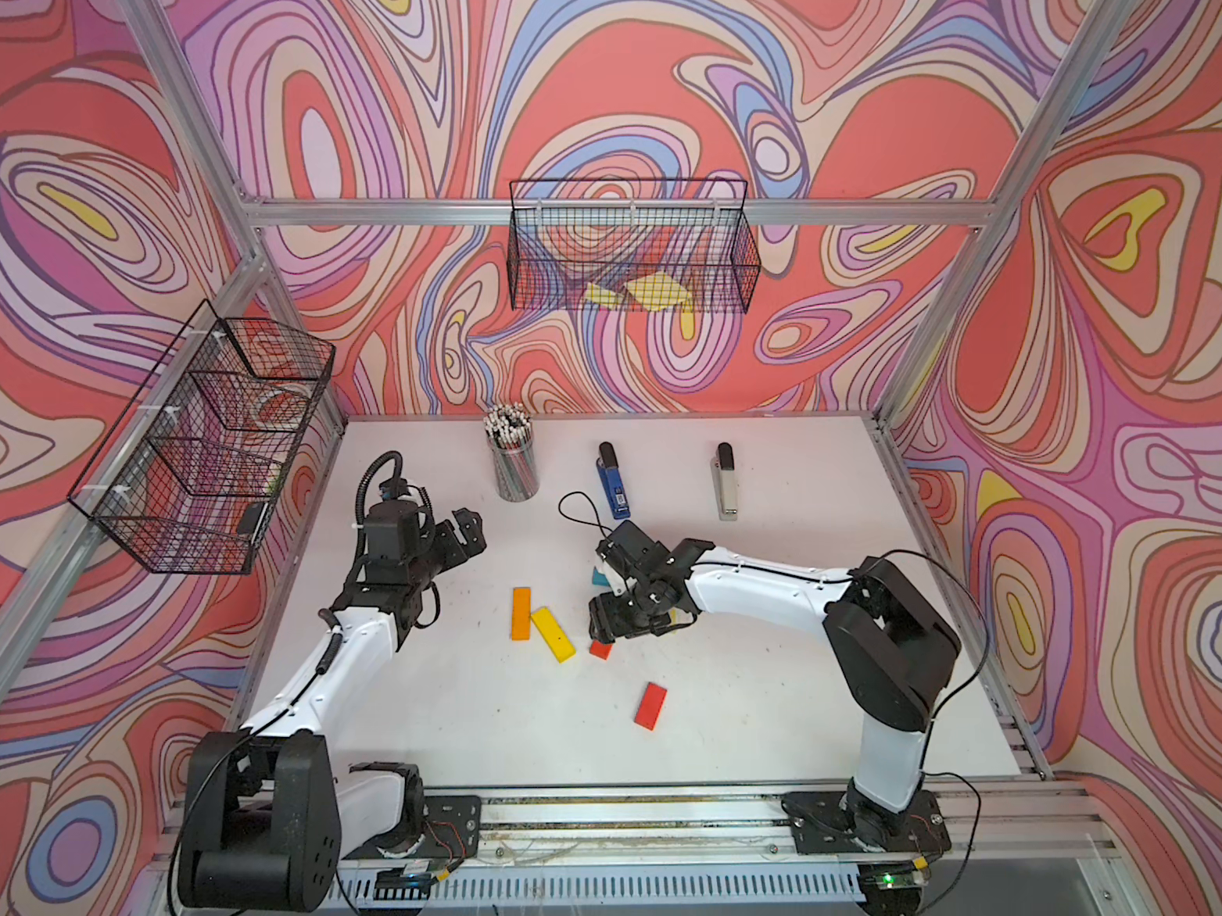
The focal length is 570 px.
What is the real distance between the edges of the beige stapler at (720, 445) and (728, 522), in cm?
15.0
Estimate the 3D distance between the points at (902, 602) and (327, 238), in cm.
98.6
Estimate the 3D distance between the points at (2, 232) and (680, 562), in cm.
76.4
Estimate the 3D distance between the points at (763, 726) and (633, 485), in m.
0.473
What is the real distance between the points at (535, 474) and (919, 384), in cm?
79.6
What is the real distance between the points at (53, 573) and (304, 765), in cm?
37.7
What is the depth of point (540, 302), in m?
1.071
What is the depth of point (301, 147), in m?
0.856
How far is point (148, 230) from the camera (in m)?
0.735
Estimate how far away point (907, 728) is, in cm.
50.5
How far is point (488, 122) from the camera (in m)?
0.840
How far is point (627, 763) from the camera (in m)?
0.818
